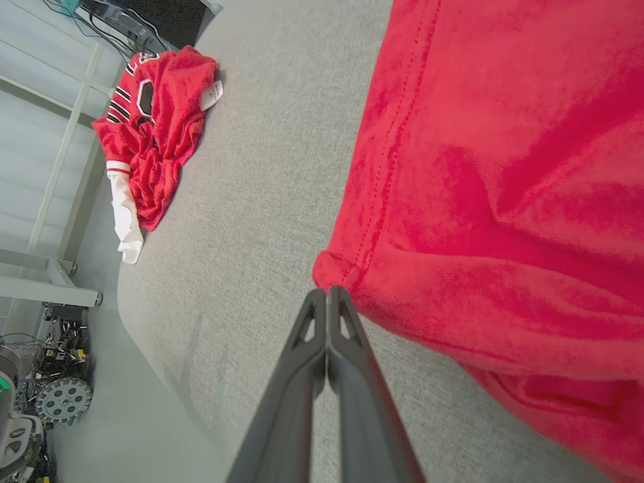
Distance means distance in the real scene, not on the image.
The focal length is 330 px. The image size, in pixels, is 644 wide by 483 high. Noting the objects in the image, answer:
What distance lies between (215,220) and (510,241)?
22.8cm

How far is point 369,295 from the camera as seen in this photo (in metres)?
0.123

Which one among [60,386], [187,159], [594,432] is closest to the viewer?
[594,432]

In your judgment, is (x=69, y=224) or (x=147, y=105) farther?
(x=69, y=224)

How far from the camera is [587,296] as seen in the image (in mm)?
94

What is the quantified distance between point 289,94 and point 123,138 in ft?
0.769

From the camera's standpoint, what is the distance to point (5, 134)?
167.7 centimetres

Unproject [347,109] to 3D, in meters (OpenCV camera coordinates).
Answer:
(0.016, -0.083, 0.209)

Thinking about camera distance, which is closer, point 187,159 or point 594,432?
point 594,432

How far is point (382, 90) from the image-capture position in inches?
5.99

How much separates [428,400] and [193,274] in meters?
0.218

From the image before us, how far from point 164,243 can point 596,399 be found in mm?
350

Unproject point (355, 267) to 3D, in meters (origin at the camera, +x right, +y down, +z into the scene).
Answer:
(0.013, 0.010, 0.129)

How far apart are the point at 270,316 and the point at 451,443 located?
0.391 ft

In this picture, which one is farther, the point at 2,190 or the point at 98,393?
the point at 2,190

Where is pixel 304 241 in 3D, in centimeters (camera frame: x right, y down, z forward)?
(-1.1, 0.0, 20.1)

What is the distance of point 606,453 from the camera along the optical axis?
0.091 metres

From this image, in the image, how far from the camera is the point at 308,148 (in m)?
0.223

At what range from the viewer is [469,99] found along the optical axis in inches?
5.04

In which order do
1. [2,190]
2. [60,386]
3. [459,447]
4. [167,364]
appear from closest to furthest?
[459,447]
[167,364]
[60,386]
[2,190]

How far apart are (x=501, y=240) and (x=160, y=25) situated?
1.581 metres

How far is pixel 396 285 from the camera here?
119 millimetres

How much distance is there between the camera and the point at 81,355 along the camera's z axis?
1478 mm
